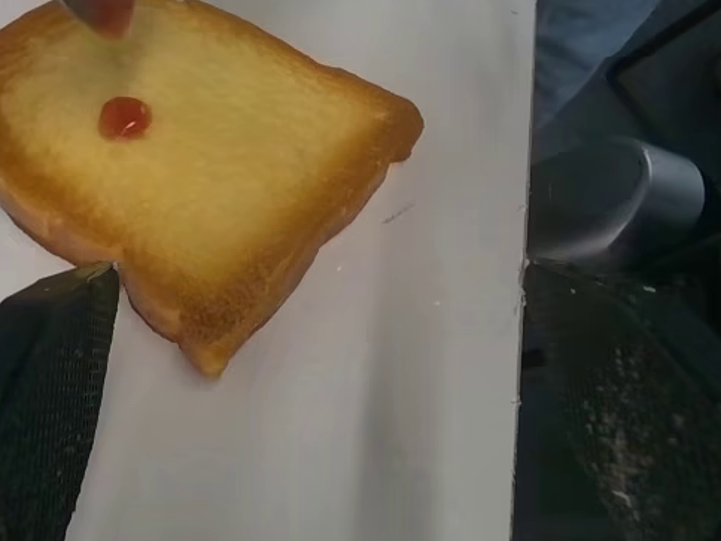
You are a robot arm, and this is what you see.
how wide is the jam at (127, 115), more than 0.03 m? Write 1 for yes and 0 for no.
0
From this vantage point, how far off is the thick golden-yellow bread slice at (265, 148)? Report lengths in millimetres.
~182 mm
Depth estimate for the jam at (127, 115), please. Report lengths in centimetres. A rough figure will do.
~19 cm
